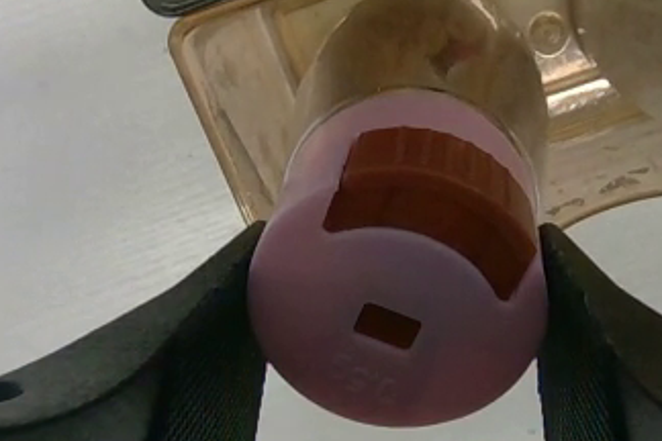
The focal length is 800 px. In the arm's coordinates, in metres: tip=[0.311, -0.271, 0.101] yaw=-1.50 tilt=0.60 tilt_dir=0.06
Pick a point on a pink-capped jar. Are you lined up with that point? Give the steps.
Pink-capped jar: at (395, 284)
Going straight down, the gripper lands at: (397, 278)
Offset right in the picture ≈ 0.001 m
Offset up in the picture ≈ 0.011 m
Picture right, in the arm's axes = (cos(yaw), sin(yaw)) = (cos(-1.50), sin(-1.50)) = (0.071, -0.997)
Picture up, in the arm's axes = (-sin(yaw), cos(yaw)) = (0.997, 0.071)
Move = offset right × picture right + offset up × picture up = 0.001 × (0.071, -0.997) + 0.011 × (0.997, 0.071) = (0.011, 0.000) m
Goal = tip + move = (0.311, -0.271) + (0.011, 0.000) = (0.322, -0.271) m
Distance to move = √(0.011² + 0.000²) = 0.011 m
Lined up (within 0.02 m)? 0.011 < 0.02, so yes
